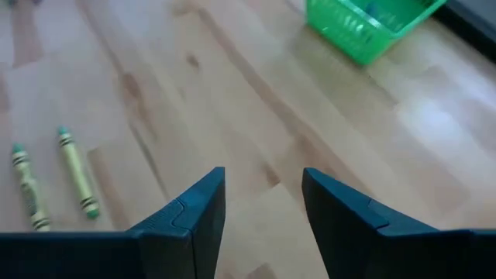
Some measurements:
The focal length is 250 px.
Question: After flipping this image so left swaps with right, is the yellow-green crayon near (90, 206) on the right or left?
Answer: right

Question: Pulling the green bin near (362, 24) toward the side edge of the photo it's farthest from: right or left?
Answer: left

Question: For someone standing behind the camera and looking the same way, is the green bin near (362, 24) to their left or right?
Answer: right

